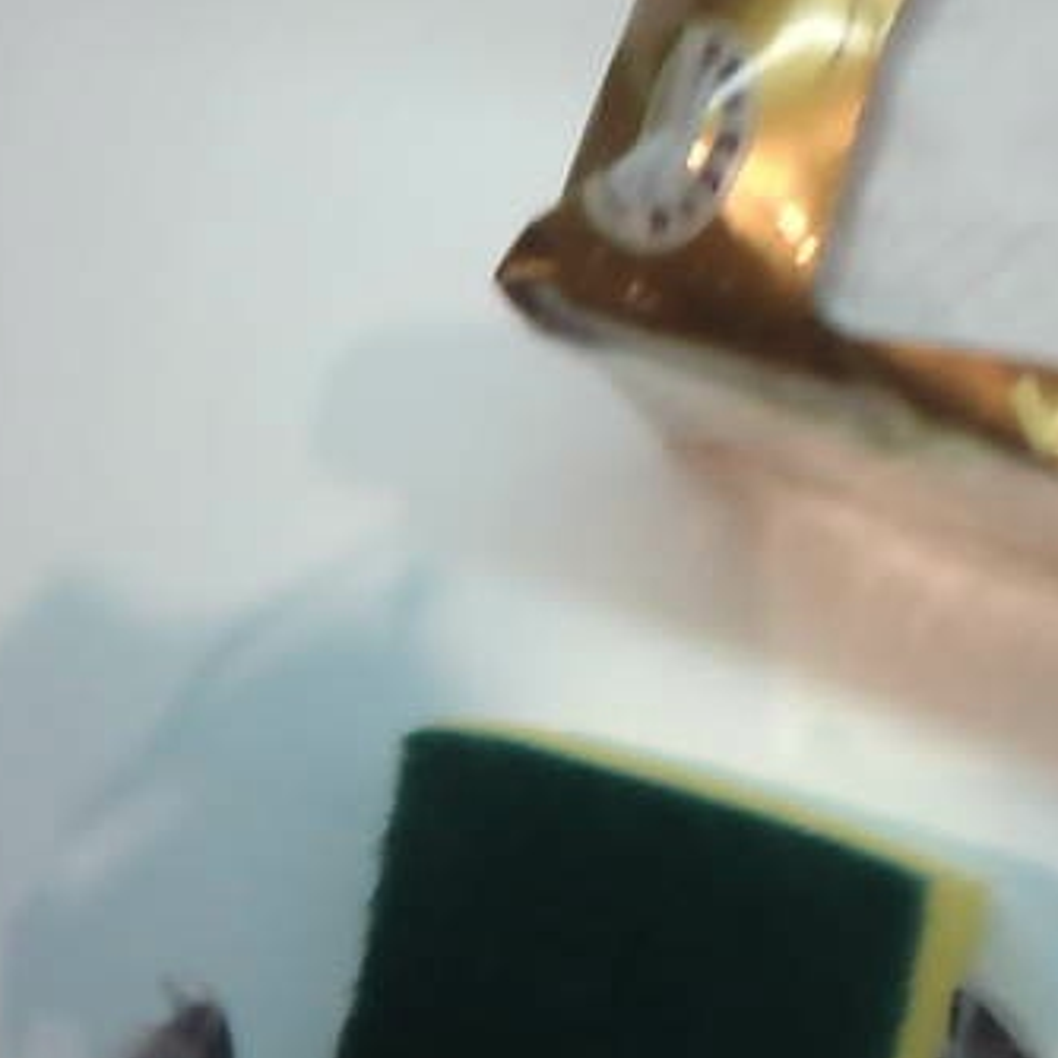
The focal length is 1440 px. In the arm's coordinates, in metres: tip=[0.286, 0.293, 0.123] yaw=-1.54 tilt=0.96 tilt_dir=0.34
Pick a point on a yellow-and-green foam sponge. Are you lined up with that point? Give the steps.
Yellow-and-green foam sponge: pixel (635, 989)
Going straight down, the gripper lands at: (882, 995)
Offset right in the picture ≈ -0.029 m
Offset up in the picture ≈ 0.000 m
Picture right, in the arm's axes = (cos(yaw), sin(yaw)) = (cos(-1.54), sin(-1.54)) = (0.031, -1.000)
Picture up, in the arm's axes = (-sin(yaw), cos(yaw)) = (1.000, 0.031)
Move = offset right × picture right + offset up × picture up = -0.029 × (0.031, -1.000) + 0.000 × (1.000, 0.031) = (-0.001, 0.029) m
New position = tip + move = (0.286, 0.293) + (-0.001, 0.029) = (0.285, 0.322) m
Length of the move = √((-0.001)² + 0.029²) = 0.029 m
Lined up (within 0.02 m)? 0.029 ≥ 0.02, so no
